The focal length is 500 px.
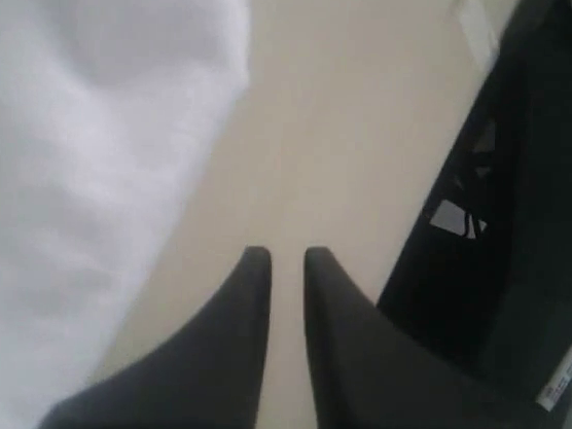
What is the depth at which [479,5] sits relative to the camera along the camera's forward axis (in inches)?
11.27

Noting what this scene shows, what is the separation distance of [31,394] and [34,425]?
0.043 ft

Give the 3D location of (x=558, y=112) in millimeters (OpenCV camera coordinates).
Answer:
(173, -65, 319)

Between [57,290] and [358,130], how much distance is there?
0.16m

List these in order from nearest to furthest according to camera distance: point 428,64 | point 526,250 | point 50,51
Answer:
point 50,51
point 428,64
point 526,250

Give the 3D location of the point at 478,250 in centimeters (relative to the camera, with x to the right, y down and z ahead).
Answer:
(14.7, 2.7, 38.7)

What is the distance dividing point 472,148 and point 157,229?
209mm

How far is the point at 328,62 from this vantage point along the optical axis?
25.2cm

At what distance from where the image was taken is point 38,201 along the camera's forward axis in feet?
0.68

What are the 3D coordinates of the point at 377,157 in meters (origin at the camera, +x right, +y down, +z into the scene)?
(0.048, -0.030, 0.267)

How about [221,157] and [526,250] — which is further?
[526,250]

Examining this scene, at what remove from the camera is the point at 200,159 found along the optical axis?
0.759 feet

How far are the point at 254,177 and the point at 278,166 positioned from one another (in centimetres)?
1.3

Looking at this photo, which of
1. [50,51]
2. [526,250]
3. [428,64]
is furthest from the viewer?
[526,250]

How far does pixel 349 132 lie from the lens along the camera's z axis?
0.26 m

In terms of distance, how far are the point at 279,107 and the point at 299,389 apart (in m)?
0.14

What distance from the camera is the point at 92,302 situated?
218 mm

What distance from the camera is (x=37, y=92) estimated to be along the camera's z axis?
0.674 feet

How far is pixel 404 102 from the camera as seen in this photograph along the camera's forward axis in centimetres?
27.1

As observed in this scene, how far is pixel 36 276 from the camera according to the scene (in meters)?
0.21

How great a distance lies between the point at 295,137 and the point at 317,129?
1.3 centimetres

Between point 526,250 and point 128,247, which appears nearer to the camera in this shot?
point 128,247

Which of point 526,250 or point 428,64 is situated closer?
point 428,64
